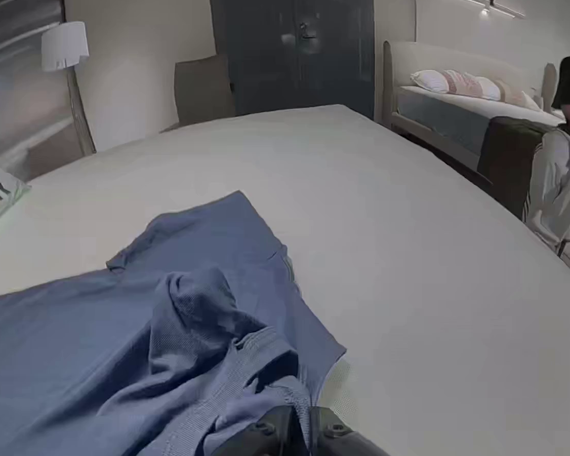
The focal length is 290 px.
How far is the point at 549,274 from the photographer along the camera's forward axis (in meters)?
0.263

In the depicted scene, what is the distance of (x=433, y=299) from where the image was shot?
25.7cm

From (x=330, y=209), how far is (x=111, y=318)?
31.8cm

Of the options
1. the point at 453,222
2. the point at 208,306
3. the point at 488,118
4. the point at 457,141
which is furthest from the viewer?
the point at 457,141

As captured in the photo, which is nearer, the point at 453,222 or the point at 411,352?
the point at 411,352

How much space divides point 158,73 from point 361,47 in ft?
6.061

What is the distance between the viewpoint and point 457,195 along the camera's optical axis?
44.0cm

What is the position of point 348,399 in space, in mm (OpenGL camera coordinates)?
(46, -125, -184)

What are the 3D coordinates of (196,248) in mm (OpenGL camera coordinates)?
(-106, -22, -341)

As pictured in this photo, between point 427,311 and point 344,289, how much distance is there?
85 millimetres

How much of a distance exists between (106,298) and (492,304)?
0.414 meters

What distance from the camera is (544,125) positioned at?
1190 millimetres

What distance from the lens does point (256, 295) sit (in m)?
0.267

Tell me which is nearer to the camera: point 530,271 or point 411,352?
point 411,352

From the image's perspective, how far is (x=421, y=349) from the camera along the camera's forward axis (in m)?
0.212

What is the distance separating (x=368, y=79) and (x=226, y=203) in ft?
9.042

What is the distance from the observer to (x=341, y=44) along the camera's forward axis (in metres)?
2.409

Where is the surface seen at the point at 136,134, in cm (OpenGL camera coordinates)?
(-139.1, 92.8, -249.2)

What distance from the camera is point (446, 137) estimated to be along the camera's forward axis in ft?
5.832

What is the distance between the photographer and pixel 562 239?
82.1 centimetres

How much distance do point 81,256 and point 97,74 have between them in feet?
8.869

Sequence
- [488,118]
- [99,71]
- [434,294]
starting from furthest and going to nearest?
[99,71], [488,118], [434,294]

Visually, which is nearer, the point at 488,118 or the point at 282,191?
the point at 282,191
